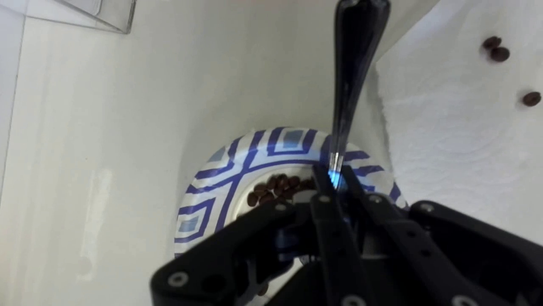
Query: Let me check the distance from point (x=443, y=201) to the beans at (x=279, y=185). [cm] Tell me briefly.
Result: It's about 10cm.
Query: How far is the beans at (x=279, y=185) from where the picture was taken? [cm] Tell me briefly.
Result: Close to 21cm.
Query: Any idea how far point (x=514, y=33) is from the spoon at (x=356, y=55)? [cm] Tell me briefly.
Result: My estimate is 12cm.
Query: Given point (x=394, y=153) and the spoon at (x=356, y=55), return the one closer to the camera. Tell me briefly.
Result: Should be the spoon at (x=356, y=55).
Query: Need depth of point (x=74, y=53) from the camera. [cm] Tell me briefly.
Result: Roughly 27cm from the viewpoint.
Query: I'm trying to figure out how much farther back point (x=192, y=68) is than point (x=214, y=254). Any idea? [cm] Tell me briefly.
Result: Just about 14cm.
